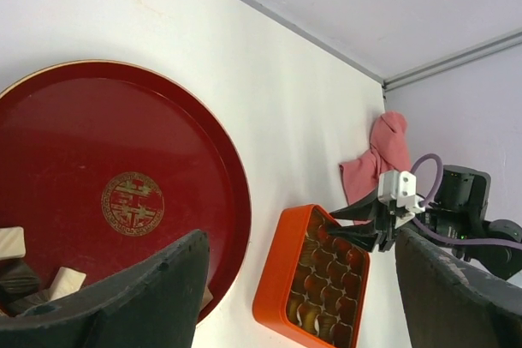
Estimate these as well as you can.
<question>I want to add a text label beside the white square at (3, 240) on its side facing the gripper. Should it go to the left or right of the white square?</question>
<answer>right</answer>
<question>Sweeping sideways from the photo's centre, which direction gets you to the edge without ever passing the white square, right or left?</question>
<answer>right</answer>
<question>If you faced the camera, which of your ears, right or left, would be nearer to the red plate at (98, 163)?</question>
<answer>right</answer>
